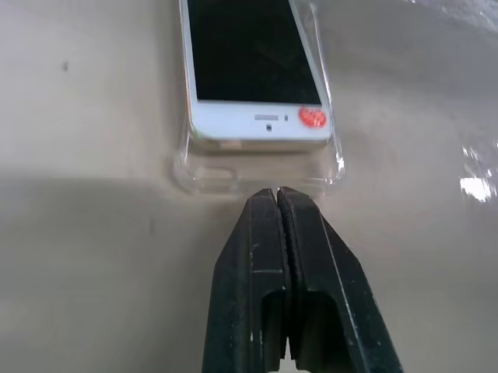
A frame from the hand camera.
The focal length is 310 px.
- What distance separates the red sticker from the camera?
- The depth is 116 mm.
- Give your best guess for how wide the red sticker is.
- Roughly 11 mm.
